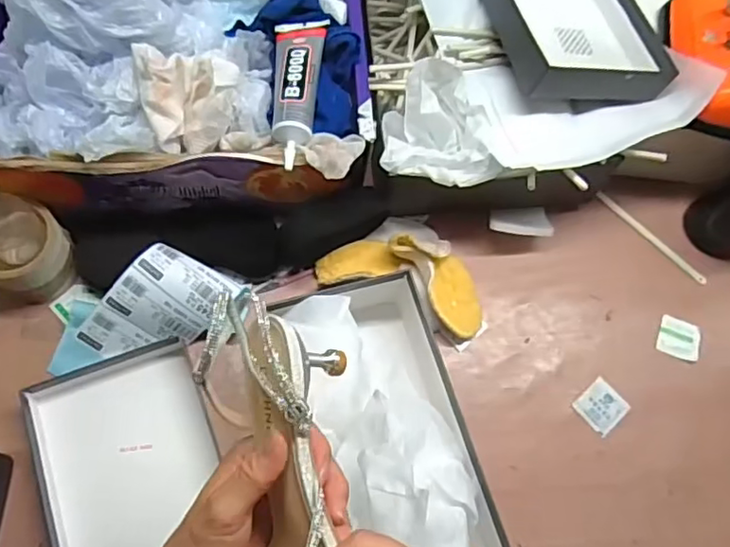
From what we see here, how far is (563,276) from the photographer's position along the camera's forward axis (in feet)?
2.339

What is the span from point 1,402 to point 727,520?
741 millimetres

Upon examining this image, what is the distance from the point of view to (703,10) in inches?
26.22

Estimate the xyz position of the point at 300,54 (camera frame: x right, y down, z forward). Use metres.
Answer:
(-0.065, -0.219, 0.597)

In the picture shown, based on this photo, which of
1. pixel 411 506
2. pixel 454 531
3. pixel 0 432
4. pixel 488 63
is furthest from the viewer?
pixel 488 63

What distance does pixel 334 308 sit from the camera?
57.6cm

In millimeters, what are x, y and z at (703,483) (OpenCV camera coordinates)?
(345, 215, 640)

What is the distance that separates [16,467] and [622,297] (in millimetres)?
670

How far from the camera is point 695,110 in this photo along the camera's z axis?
2.061 feet

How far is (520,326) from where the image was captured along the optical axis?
2.238 ft

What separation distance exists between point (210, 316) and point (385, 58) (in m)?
0.391

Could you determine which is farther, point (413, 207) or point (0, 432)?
point (413, 207)

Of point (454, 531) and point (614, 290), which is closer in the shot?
point (454, 531)

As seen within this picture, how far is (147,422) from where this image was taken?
0.595m

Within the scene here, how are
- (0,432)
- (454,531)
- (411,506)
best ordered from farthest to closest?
(0,432) > (454,531) > (411,506)

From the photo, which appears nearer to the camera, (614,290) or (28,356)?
(28,356)

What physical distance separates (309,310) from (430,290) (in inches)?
5.75

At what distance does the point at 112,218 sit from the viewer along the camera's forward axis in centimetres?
63.0

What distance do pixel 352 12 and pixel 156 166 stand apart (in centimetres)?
26.4

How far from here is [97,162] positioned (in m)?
0.529

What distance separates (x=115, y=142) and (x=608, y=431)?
572 mm

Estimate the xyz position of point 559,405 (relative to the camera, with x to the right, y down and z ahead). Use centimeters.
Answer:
(20.6, 14.1, 65.5)

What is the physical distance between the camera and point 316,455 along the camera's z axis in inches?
13.60
